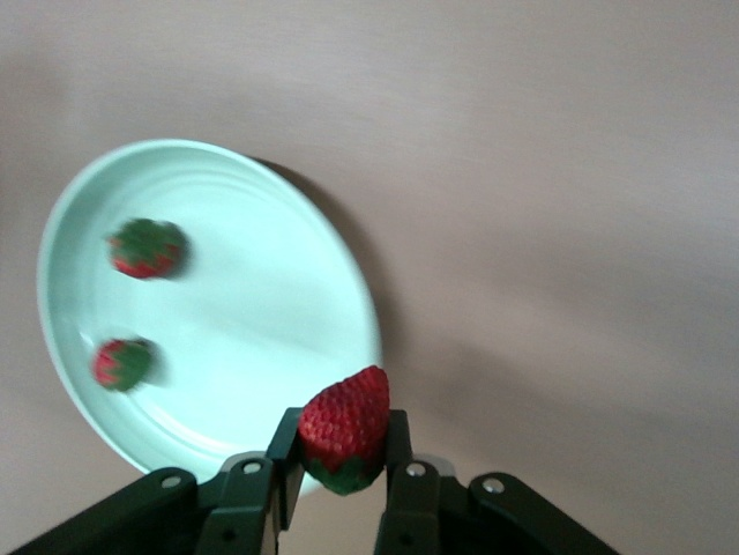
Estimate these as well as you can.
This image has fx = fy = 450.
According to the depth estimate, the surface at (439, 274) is 215 mm from the camera.
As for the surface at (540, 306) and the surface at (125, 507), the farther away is the surface at (540, 306).
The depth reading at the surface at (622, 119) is 181 mm.
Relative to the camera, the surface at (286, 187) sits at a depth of 195 mm.
